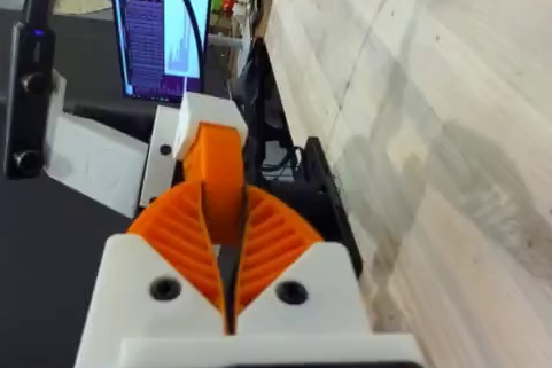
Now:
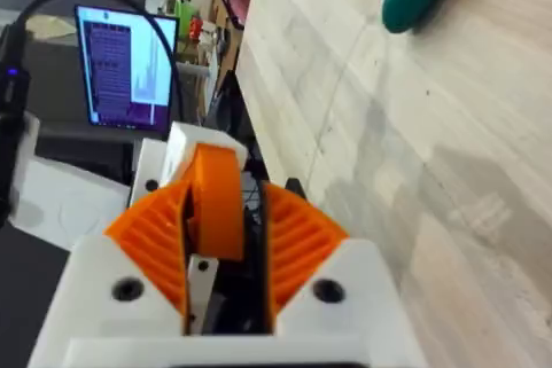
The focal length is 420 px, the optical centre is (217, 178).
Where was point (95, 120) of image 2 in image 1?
[130, 93]
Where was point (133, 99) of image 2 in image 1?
[167, 71]
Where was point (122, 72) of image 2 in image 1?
[155, 44]
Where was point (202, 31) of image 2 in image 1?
[236, 2]
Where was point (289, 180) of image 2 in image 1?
[309, 139]
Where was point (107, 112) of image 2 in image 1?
[141, 85]
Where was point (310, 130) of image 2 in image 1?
[331, 88]
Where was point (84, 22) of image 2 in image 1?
out of view
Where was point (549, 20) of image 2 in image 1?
out of view
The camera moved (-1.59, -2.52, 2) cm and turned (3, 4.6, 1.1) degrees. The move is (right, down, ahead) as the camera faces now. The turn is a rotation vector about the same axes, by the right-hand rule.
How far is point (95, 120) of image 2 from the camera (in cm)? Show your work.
Match in image 1: (130, 93)
Lens distortion: small
Without the rotation = (130, 93) rotated by (-3, -4.6, -1.1) degrees = (94, 116)
Parallax in y = 116 - 120 = -4 px, too small to triangulate
Depth ≈ 196.1 cm
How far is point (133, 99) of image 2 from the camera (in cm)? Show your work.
Match in image 1: (167, 71)
Lens distortion: small
Without the rotation = (167, 71) rotated by (-3, -4.6, -1.1) degrees = (131, 94)
Parallax in y = 94 - 99 = -5 px, too small to triangulate
Depth ≈ 183.2 cm
